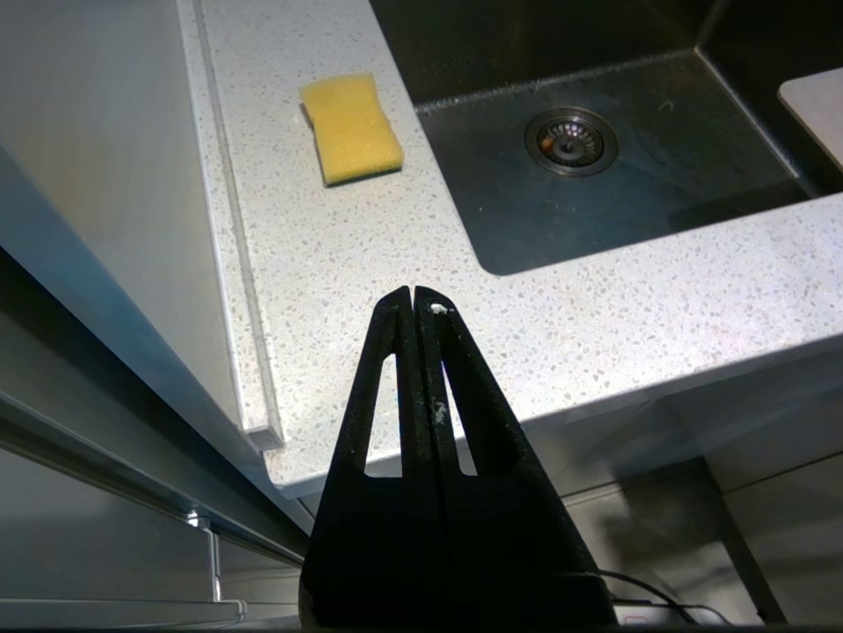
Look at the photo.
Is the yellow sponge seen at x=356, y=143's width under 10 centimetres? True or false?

true

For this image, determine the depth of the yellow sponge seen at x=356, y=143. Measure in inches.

Its depth is about 16.5 inches.

